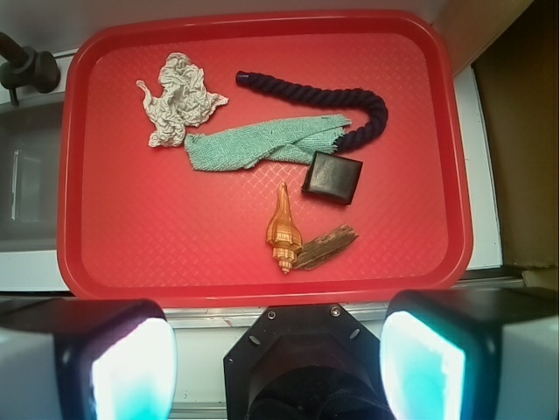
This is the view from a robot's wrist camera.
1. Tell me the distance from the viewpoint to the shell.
266 mm.
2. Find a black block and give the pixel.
(332, 178)
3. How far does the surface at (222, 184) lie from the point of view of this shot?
292 mm.
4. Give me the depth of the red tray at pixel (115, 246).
290 mm.
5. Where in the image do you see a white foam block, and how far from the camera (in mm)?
I can't see the white foam block here.
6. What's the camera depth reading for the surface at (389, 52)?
300 mm.
